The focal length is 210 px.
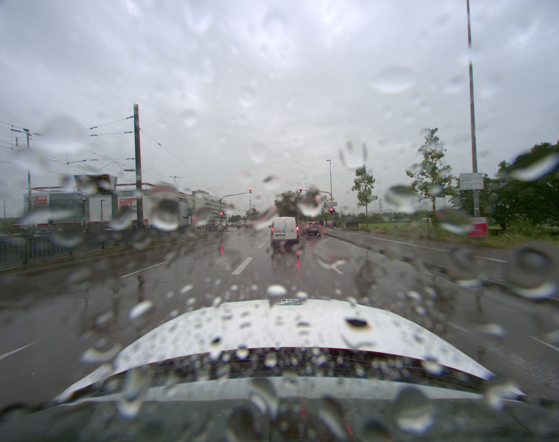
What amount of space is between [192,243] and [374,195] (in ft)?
66.5

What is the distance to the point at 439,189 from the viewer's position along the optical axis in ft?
43.7

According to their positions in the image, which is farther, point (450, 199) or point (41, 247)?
point (450, 199)

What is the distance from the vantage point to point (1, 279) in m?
5.70

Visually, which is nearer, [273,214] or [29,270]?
[29,270]

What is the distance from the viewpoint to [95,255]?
9.11m

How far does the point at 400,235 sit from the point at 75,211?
47074mm

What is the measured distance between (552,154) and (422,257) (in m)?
37.2

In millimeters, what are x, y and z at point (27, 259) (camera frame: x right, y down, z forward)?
(-8346, 1278, 6816)

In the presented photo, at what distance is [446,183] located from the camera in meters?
13.0

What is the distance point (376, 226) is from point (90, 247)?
70.4 feet

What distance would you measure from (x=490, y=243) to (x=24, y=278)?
1652cm

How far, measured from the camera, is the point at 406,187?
46.5ft

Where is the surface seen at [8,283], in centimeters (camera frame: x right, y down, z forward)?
(-749, 170, 570)

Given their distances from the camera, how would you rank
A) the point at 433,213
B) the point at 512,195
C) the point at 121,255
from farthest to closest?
the point at 512,195, the point at 433,213, the point at 121,255

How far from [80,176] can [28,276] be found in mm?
6035

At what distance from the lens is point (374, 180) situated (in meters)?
25.0

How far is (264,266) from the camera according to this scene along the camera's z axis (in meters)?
12.1

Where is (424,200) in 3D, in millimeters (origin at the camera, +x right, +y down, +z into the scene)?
(9831, -1320, 14538)

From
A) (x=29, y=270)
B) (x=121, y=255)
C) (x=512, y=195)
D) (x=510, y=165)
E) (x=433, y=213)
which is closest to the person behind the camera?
(x=29, y=270)

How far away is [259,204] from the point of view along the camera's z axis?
1240 cm

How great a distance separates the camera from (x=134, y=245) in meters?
11.5
